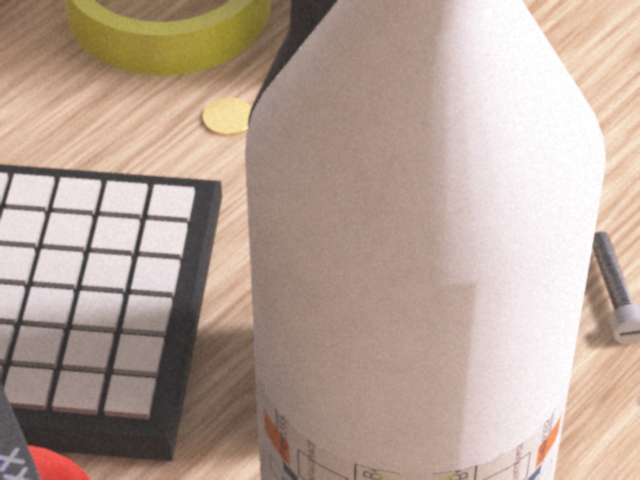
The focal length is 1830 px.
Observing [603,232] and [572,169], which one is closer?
[572,169]

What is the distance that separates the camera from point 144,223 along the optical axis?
72.4 centimetres

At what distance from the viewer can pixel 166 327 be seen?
0.688m

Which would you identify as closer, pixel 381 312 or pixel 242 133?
pixel 381 312

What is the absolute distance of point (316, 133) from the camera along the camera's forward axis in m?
0.420

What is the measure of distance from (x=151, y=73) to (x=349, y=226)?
1.289 ft

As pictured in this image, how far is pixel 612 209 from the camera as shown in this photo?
2.450 ft

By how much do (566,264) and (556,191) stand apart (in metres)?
0.022

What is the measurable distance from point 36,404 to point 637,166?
0.270 meters

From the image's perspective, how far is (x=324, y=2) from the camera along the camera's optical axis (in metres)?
0.529

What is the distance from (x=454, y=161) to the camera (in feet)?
1.344

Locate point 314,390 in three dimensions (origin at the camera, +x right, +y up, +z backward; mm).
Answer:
(-1, -38, -467)

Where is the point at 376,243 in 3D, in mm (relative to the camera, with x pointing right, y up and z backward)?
(13, -1, -419)

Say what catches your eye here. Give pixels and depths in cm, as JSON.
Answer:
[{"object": "coin", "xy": [227, 117], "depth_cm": 77.9}]

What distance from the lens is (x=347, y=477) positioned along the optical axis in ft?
1.599

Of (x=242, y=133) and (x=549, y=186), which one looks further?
(x=242, y=133)

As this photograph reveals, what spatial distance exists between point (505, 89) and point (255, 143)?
0.067 metres

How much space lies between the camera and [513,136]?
413mm
